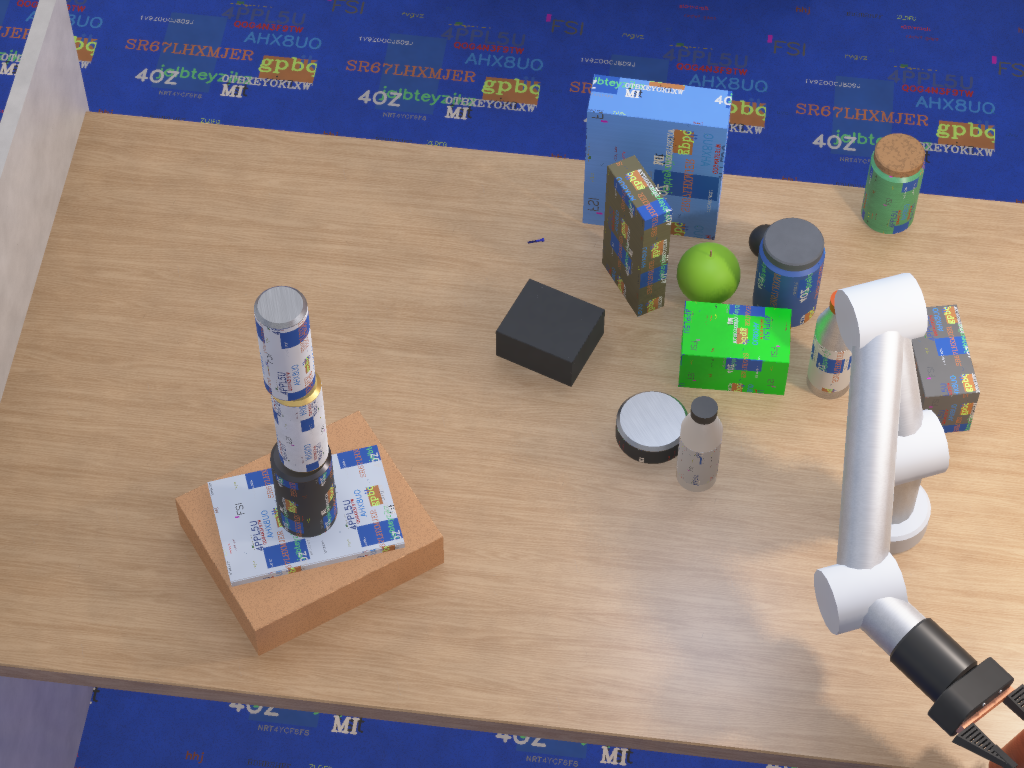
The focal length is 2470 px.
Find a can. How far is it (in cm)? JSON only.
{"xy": [285, 342], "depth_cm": 244.3}
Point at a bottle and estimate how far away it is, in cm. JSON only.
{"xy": [699, 446], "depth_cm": 277.5}
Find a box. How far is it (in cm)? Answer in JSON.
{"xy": [946, 370], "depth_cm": 285.3}
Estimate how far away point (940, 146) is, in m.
4.148
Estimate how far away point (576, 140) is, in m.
4.154
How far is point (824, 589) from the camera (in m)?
2.621
